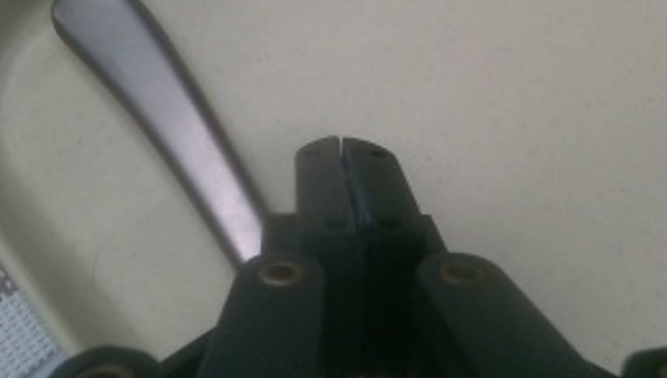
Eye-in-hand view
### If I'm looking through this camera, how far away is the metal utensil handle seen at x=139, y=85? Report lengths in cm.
11.5 cm

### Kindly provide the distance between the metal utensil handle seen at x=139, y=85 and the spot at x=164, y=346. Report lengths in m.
0.054 m

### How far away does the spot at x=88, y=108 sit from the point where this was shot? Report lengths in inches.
4.6 in

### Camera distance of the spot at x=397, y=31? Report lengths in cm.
12.5 cm

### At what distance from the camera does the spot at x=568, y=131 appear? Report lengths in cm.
12.4 cm

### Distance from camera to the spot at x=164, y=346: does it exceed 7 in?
no

